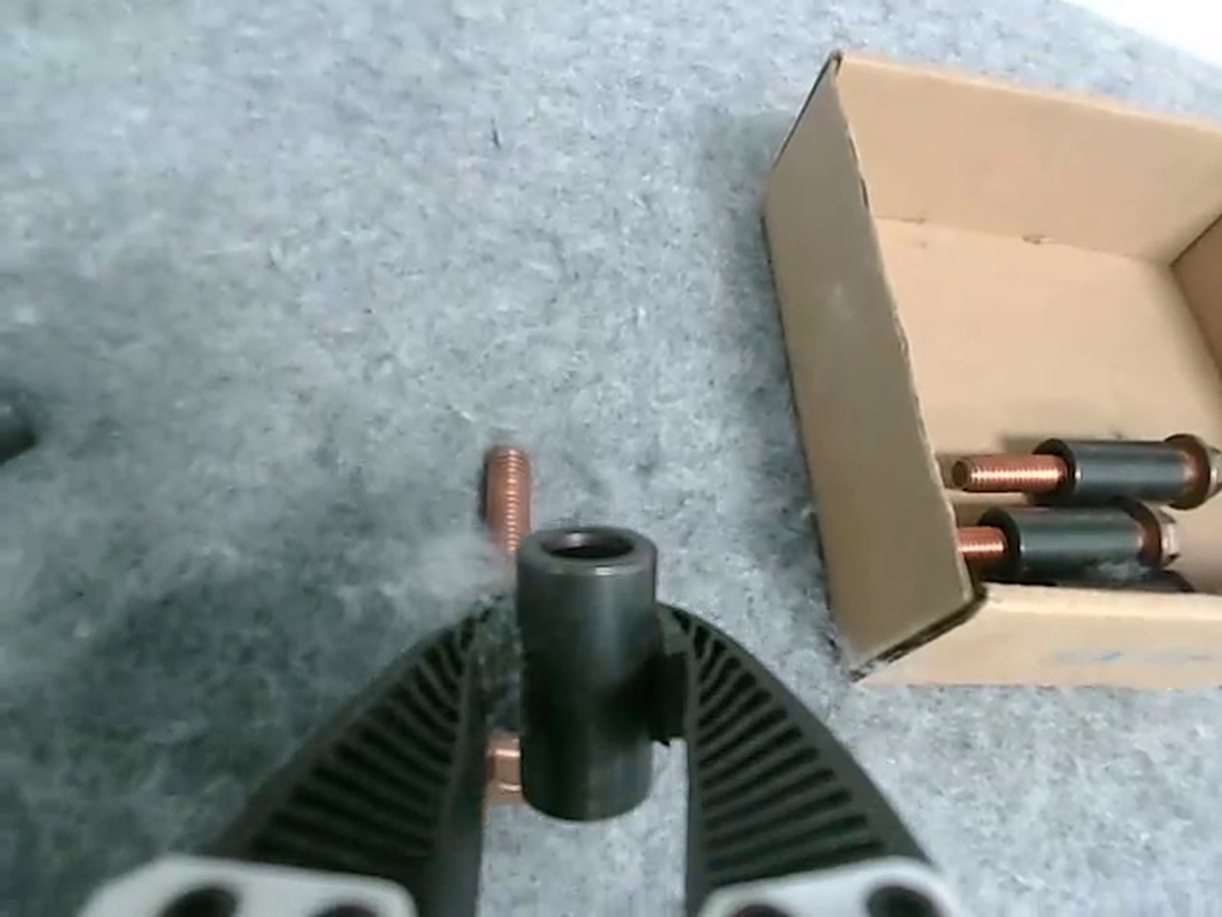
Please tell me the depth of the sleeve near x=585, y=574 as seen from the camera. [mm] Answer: Depth: 109 mm.
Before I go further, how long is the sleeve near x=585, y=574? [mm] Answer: It's 39 mm long.
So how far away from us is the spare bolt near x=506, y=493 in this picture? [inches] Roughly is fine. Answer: 7 in from the camera.
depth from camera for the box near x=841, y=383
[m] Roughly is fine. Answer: The depth is 0.20 m.
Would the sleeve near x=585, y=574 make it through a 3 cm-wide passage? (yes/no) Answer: Yes.
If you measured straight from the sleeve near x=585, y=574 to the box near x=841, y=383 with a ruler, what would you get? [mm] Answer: approx 108 mm
